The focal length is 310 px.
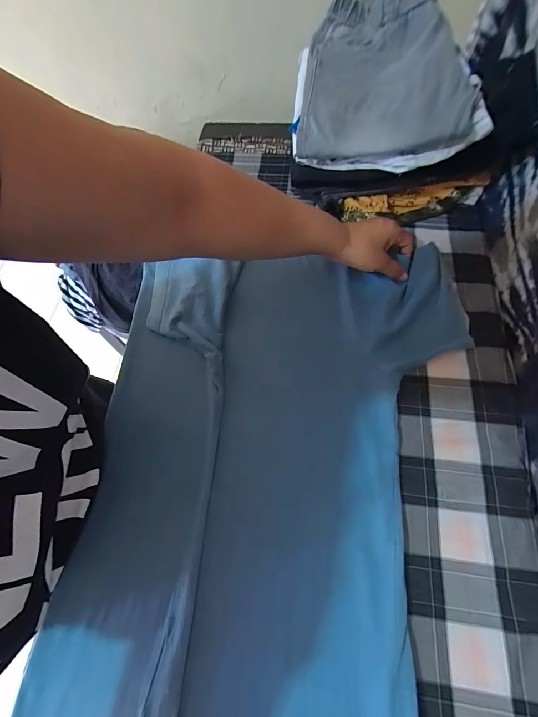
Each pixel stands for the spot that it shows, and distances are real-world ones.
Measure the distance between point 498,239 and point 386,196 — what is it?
0.18 m

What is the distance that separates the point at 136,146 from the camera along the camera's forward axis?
24.3 cm

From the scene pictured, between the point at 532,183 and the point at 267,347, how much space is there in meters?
0.42

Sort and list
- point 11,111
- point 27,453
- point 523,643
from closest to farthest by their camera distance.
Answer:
point 11,111 → point 27,453 → point 523,643

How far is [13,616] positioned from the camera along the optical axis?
219 millimetres

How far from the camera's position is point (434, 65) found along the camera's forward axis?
0.39m

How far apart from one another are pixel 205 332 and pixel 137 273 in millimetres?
461

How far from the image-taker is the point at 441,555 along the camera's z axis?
1.035ft

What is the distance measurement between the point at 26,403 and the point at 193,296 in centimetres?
26.5

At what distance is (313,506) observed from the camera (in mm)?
351

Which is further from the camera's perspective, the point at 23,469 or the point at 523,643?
the point at 523,643

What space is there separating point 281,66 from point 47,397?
88.9 cm

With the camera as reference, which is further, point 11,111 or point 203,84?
point 203,84

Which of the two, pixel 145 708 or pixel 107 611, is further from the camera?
pixel 107 611

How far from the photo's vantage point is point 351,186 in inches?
18.11

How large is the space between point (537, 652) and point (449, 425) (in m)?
0.21

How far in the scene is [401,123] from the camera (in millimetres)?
376

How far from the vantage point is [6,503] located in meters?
0.23

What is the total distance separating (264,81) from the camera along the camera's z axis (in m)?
0.82

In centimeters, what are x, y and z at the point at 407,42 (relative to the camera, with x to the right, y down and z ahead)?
(18.8, -42.7, 41.5)

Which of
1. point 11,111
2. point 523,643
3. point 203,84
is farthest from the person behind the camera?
point 203,84

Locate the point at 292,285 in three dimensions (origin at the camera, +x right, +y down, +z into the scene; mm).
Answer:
(33, -99, 421)

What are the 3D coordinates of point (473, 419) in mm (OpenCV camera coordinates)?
(246, 73, 362)
